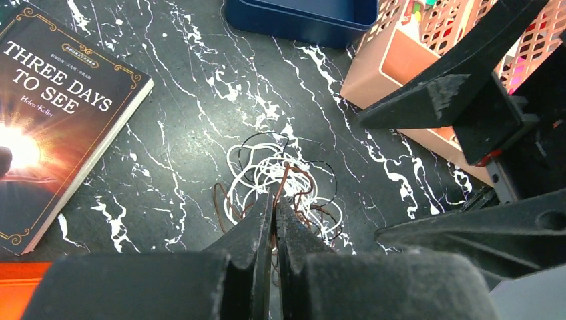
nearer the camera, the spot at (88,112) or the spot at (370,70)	The spot at (88,112)
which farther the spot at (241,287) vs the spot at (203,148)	The spot at (203,148)
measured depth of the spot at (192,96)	34.0 cm
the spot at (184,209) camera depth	32.7 cm
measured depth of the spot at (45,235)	28.5 cm
